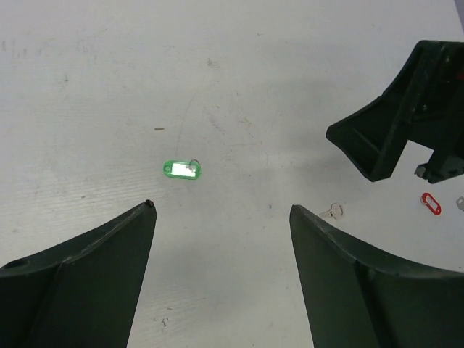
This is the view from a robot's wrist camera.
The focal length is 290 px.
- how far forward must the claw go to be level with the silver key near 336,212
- Something like 15.7 cm.
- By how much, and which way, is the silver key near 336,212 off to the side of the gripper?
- Best guess: 16.5 cm right.
